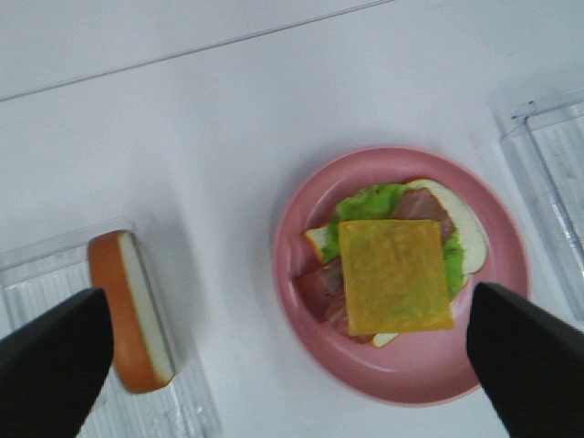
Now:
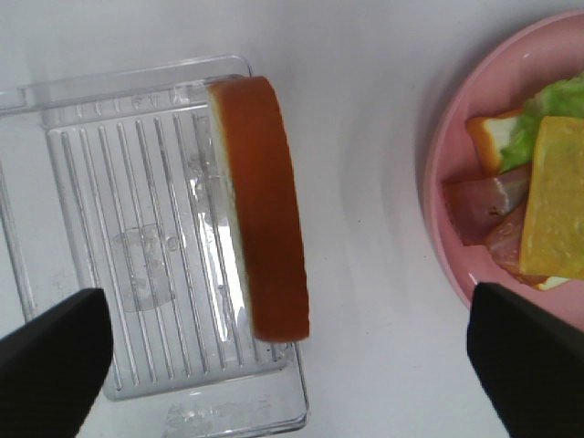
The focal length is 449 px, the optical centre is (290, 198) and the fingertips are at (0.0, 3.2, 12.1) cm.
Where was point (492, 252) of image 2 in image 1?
[332, 323]
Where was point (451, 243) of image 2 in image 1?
[306, 322]
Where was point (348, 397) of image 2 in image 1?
out of view
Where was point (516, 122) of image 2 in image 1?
[326, 229]
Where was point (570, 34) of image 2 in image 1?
[356, 166]
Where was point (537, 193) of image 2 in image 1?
[349, 274]
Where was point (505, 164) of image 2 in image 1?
[326, 258]
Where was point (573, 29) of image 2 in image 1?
[355, 163]
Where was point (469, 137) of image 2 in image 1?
[307, 244]
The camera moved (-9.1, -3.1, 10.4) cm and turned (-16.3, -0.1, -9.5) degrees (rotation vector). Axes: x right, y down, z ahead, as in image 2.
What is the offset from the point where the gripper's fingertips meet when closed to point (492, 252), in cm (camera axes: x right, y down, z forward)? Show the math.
In image 1: (332, 323)
Lens distortion: small
With the camera's turn undone = (332, 323) rotated by (16.3, 0.1, 9.5) degrees = (321, 198)
Disparity in x = 321 - 492 = -171 px
Pixels from centre = 321 - 290 = 31 px
Depth = (focal length * move right - pixels from centre * move ahead) / disparity = (449 * (-9.1) - 31 * 10.4) / (-171) = (-4085.9 - 322.4) / (-171) = -4408.3 / (-171) = 25.8 cm
Right of the camera = (x - centre x) * depth / focal length = (492 - 290) * 25.8 / 449 = 11.6 cm
Down from the camera = (y - centre y) * depth / focal length = (252 - 198) * 25.8 / 449 = 3.1 cm
Offset = (right, down, depth) - fingertips = (11.6, 3.1, 25.8) - (0.0, 3.2, 12.1) = (11.6, -0.1, 13.7) cm
If I closed now, would that point be between the fingertips? no
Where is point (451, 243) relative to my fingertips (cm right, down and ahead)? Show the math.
In image 1: (306, 322)
Lens distortion: small
With the camera's turn undone = (306, 322) rotated by (16.3, 0.1, 9.5) degrees = (297, 193)
Disparity in x = 297 - 451 = -154 px
Pixels from centre = 297 - 290 = 7 px
Depth = (focal length * move right - pixels from centre * move ahead) / disparity = (449 * (-9.1) - 7 * 10.4) / (-154) = (-4085.9 - 72.8) / (-154) = -4158.7 / (-154) = 27.0 cm
Right of the camera = (x - centre x) * depth / focal length = (451 - 290) * 27.0 / 449 = 9.7 cm
Down from the camera = (y - centre y) * depth / focal length = (243 - 198) * 27.0 / 449 = 2.7 cm
Offset = (right, down, depth) - fingertips = (9.7, 2.7, 27.0) - (0.0, 3.2, 12.1) = (9.7, -0.5, 14.9) cm
If I closed now, would that point be between the fingertips? no
